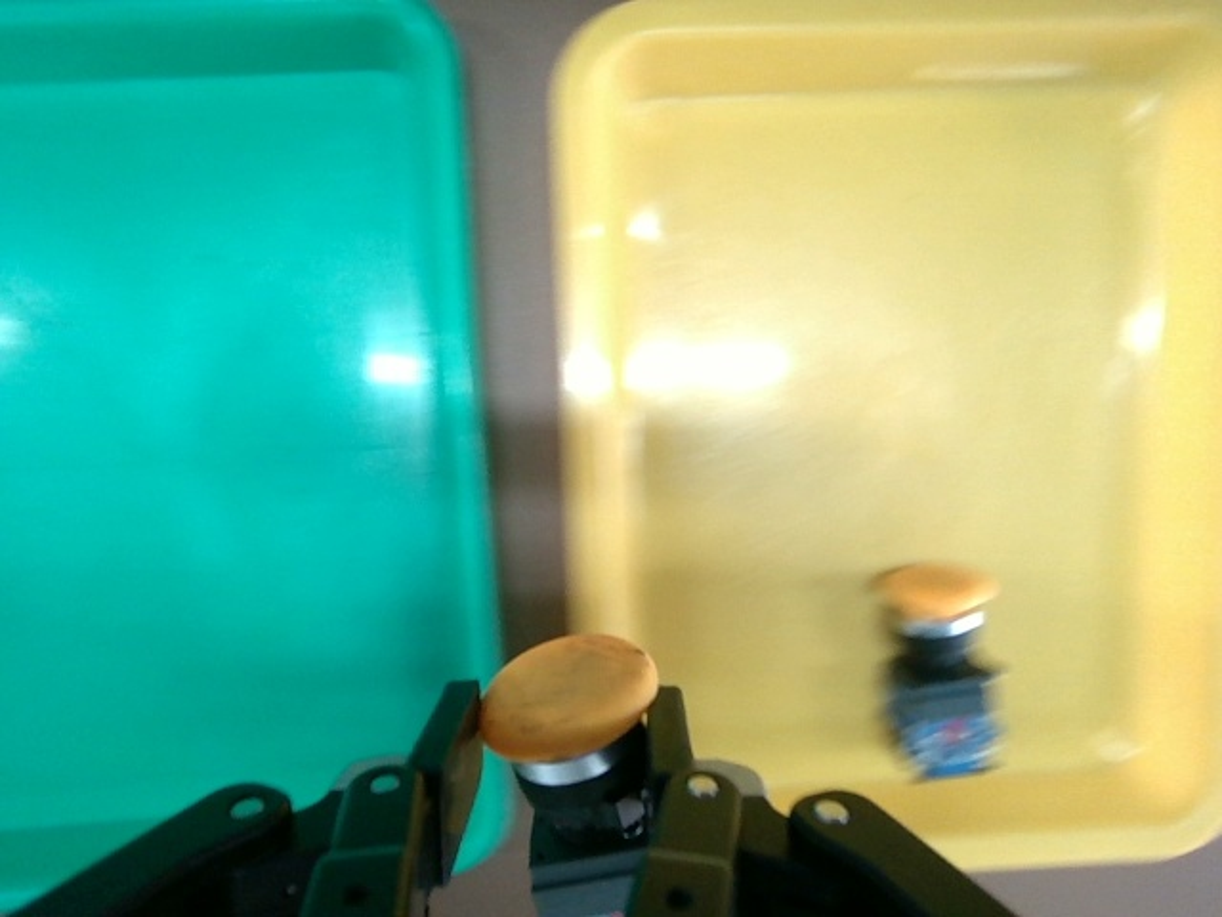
* **the orange-capped button seen at (568, 711) grasp width:** 0.038 m.
* **farther item, the yellow tray seen at (1068, 251) vs the orange-capped button seen at (568, 711):** The yellow tray.
* **Distance (the orange-capped button seen at (568, 711), the green tray seen at (210, 344)):** 0.226 m.
